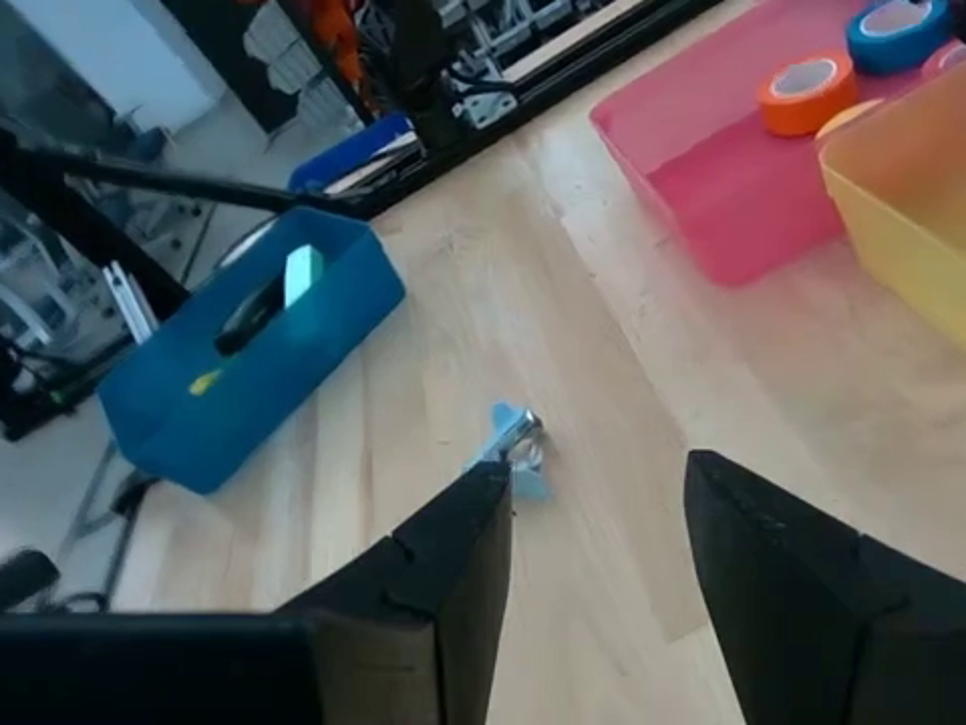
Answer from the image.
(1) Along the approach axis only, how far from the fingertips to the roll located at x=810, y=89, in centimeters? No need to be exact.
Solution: 40 centimeters.
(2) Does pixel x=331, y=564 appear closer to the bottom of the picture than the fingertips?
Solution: Yes.
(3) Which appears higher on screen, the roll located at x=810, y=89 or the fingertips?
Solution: The roll located at x=810, y=89.
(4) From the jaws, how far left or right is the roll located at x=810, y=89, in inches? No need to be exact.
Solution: 7 inches right.
